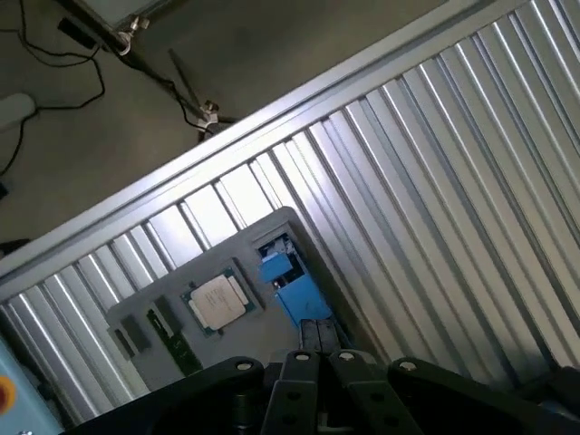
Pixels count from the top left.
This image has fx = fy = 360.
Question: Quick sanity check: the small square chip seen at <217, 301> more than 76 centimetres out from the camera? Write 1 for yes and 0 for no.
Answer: 0

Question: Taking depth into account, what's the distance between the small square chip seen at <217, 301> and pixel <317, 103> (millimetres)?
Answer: 207 millimetres

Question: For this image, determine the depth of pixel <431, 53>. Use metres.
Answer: 0.333 metres

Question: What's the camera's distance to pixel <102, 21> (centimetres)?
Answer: 36.8 centimetres

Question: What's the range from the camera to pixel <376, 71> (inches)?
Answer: 13.2 inches

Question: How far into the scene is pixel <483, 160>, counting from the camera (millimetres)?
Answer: 339 millimetres

